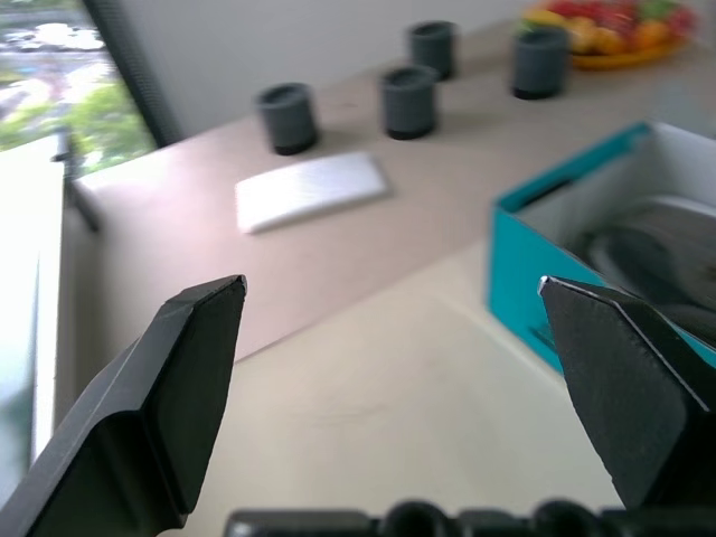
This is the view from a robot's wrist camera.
Say how far the spot at pixel column 131, row 393 is from the spot at pixel column 280, row 203. Report lengths in cm. A rough figure will do.
37 centimeters
Which one is deeper in the image, the spot at pixel column 190, row 358 or the spot at pixel column 632, row 209?
the spot at pixel column 632, row 209
Tell me the distance from the viewpoint to the spot at pixel column 280, row 203. Report lengths in cm. A rough figure will do.
42 centimeters
What's the depth to the spot at pixel column 432, row 304 (cm)? A rough figure will do.
30 centimeters
Which has the lower depth value, the spot at pixel column 131, row 393 or the spot at pixel column 288, row 103?
the spot at pixel column 131, row 393
